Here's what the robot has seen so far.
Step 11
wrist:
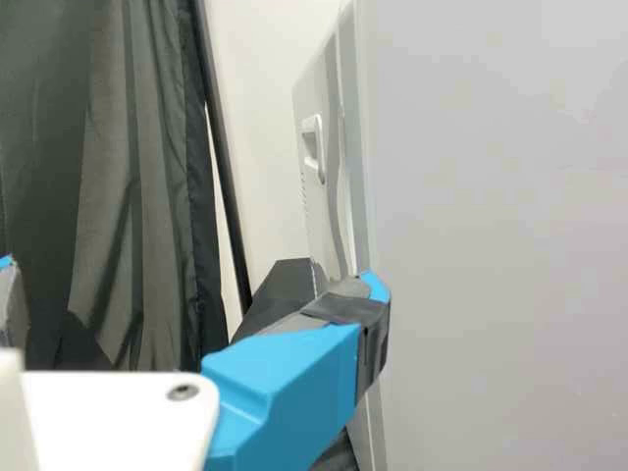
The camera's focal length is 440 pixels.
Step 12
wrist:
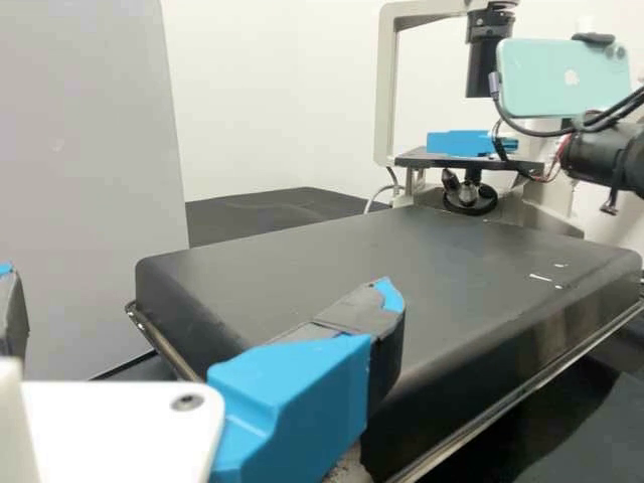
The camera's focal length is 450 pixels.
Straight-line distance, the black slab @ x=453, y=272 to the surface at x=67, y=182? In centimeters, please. A string stretched from the black slab @ x=453, y=272 to the surface at x=67, y=182 would measure 33.3 cm.
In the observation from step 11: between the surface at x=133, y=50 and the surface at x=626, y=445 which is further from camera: When the surface at x=133, y=50 and the surface at x=626, y=445 are compared by camera distance, the farther is the surface at x=133, y=50.
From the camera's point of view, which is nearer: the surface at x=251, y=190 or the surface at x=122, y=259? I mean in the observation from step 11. Weighing the surface at x=251, y=190 against the surface at x=122, y=259 for camera distance, the nearer is the surface at x=122, y=259.
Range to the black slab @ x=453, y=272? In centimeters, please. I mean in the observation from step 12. The camera is separated from the black slab @ x=453, y=272 by 35.3 cm.
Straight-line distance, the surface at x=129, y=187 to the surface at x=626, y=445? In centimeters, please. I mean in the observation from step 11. Straight-line distance, the surface at x=129, y=187 to the surface at x=626, y=445: 70.0 cm.
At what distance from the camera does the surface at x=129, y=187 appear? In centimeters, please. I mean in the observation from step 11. The surface at x=129, y=187 has a depth from the camera of 72.4 cm.
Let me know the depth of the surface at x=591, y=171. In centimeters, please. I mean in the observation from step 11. The camera sees the surface at x=591, y=171 at a depth of 21.8 cm.
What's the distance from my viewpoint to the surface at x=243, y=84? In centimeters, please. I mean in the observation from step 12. Looking through the camera, the surface at x=243, y=84 is about 129.9 cm away.
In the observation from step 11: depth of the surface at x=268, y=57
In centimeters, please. The distance between the camera and the surface at x=268, y=57 comes out to 102.2 cm.
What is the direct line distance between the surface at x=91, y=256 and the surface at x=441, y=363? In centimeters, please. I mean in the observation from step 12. From the surface at x=91, y=256 to the surface at x=441, y=363 it is 33.6 cm.
